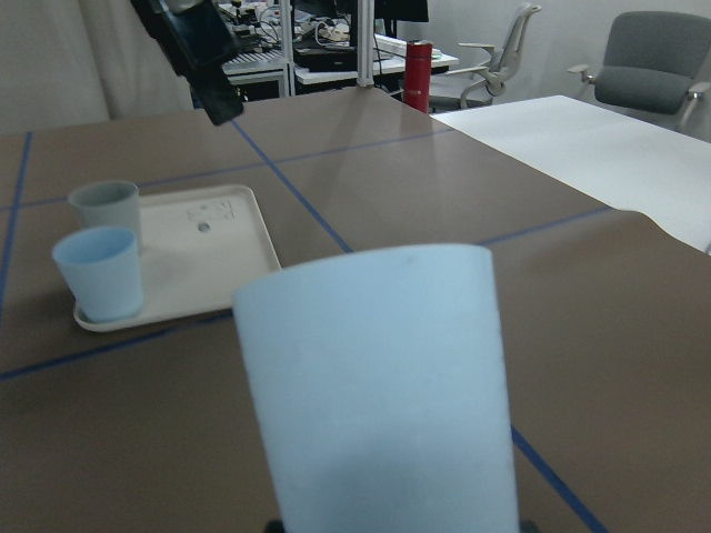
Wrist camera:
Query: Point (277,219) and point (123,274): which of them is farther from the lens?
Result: point (277,219)
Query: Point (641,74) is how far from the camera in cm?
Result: 240.6
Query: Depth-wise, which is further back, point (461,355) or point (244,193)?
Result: point (244,193)
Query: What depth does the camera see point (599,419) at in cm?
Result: 43.0
